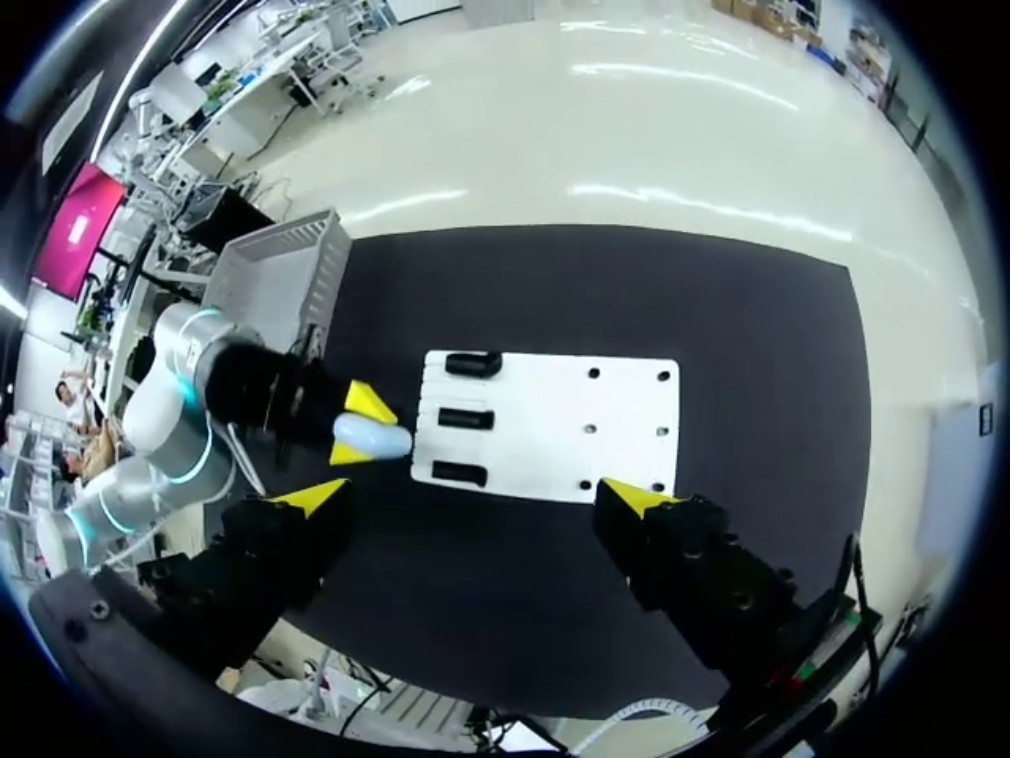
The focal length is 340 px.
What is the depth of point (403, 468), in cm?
38.3
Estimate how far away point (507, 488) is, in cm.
34.5
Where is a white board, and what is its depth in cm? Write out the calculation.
Pixel: (570, 427)
Edges: (543, 499), (549, 355)
Span in pixels = sqrt((549 - 543)**2 + (499 - 355)**2) = 144 px
Physical span ~ 15.7 cm
Distance from the camera = focal length * physical span / span in pixels = 340 * 15.7 / 144 = 37.1 cm
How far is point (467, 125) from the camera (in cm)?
161.0
